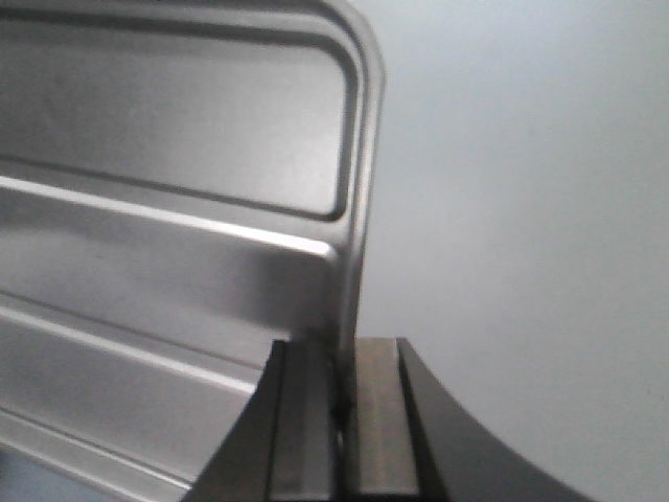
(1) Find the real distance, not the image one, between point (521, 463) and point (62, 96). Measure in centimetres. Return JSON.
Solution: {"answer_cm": 13.6}
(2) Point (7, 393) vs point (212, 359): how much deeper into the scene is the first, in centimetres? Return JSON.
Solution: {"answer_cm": 2.3}
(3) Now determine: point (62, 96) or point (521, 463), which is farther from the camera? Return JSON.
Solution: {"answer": "point (62, 96)"}
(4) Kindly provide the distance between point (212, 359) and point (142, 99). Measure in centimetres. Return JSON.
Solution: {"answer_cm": 6.9}
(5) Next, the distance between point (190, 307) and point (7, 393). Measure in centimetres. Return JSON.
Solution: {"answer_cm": 7.4}
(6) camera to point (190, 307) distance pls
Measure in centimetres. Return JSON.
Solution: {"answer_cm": 13.4}
